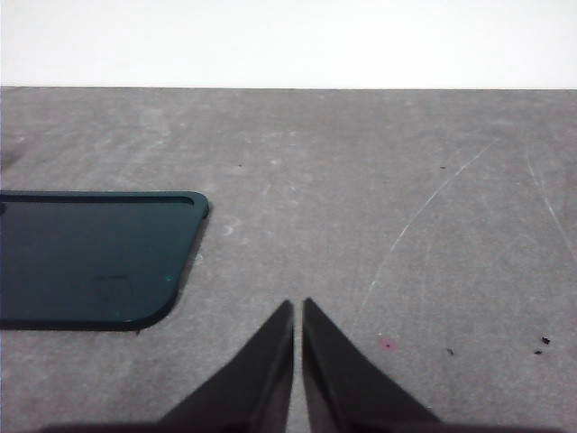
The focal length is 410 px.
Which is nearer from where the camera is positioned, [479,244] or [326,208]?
[479,244]

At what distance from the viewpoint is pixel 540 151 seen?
19.01 inches

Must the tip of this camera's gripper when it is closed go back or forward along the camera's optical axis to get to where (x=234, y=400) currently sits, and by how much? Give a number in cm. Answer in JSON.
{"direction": "back", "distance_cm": 5.1}

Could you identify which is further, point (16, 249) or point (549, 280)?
point (16, 249)

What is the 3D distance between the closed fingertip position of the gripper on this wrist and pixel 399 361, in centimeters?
14.5

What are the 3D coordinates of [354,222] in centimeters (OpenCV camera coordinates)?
(5.3, 0.6, 36.3)

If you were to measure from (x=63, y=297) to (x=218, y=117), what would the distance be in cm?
35.9

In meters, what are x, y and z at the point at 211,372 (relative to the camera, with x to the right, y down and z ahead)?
(-0.049, 0.091, 0.236)

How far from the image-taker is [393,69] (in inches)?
25.96

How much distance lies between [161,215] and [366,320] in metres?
0.207

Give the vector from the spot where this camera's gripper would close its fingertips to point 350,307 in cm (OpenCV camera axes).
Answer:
(3.6, 3.3, 15.5)

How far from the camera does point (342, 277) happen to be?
0.302 m

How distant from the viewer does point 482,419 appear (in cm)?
21.2

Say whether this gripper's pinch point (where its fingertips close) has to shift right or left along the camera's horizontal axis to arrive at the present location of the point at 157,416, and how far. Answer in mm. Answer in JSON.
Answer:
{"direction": "left", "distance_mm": 74}

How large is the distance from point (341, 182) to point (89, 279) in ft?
0.813

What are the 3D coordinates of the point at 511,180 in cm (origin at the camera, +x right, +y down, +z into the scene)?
(22.4, -3.6, 42.4)

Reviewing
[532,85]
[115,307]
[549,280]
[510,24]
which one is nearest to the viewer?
[115,307]

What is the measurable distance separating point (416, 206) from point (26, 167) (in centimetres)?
42.1

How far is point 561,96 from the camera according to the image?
655 mm

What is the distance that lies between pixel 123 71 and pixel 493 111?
588mm

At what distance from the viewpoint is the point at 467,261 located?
318 millimetres

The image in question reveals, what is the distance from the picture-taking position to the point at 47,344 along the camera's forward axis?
25.3cm

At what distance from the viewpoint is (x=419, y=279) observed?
301mm

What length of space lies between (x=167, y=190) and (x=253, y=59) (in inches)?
13.54

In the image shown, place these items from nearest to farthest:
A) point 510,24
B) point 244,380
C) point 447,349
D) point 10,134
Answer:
1. point 244,380
2. point 447,349
3. point 10,134
4. point 510,24

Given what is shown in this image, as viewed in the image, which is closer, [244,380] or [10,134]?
[244,380]

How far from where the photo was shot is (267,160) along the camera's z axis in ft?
1.532
